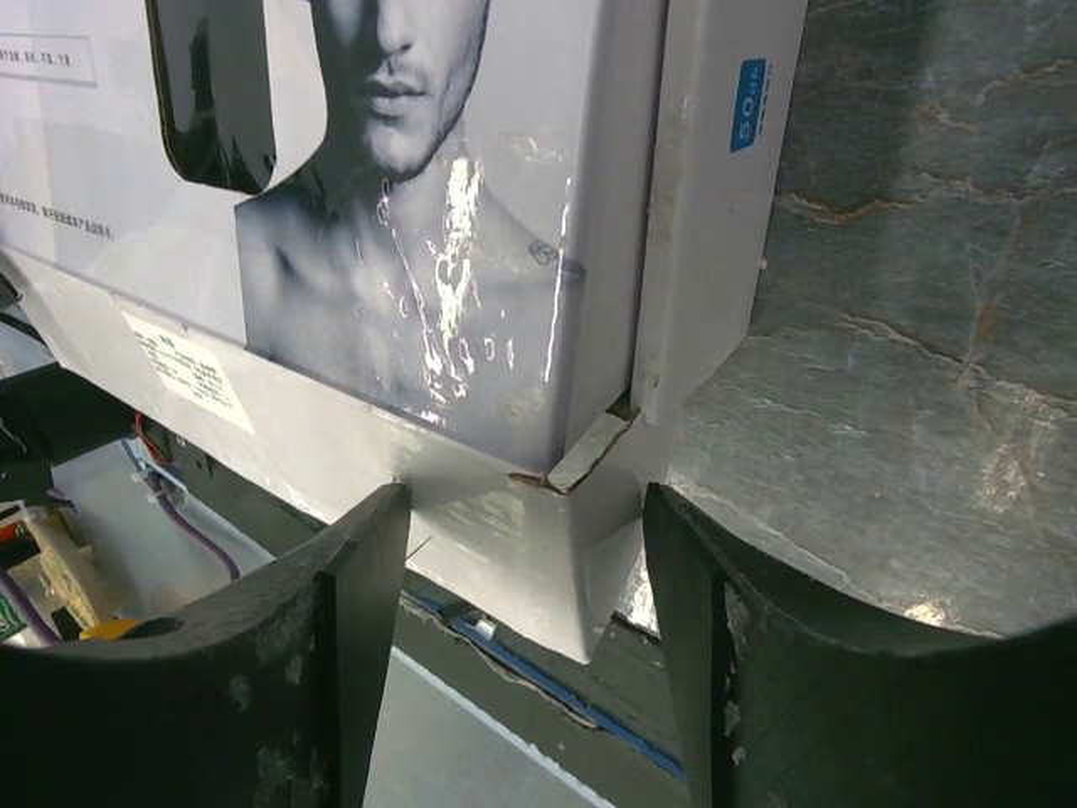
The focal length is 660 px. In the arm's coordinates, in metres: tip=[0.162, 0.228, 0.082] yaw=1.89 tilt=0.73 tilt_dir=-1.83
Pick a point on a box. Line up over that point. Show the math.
Box: pixel (421, 253)
Spot straight below the gripper: (527, 497)
Offset right in the image ≈ -0.011 m
Offset up in the image ≈ 0.057 m
Image right, in the arm's axes = (cos(yaw), sin(yaw)) = (cos(1.89), sin(1.89)) = (-0.314, 0.949)
Image up, in the arm's axes = (-sin(yaw), cos(yaw)) = (-0.949, -0.314)
Move = offset right × image right + offset up × image up = -0.011 × (-0.314, 0.949) + 0.057 × (-0.949, -0.314) = (-0.051, -0.028) m
Goal = tip + move = (0.162, 0.228) + (-0.051, -0.028) = (0.111, 0.200) m
Length of the move = √((-0.051)² + (-0.028)²) = 0.058 m
Lined up already (within 0.02 m)? 0.058 ≥ 0.02, so no
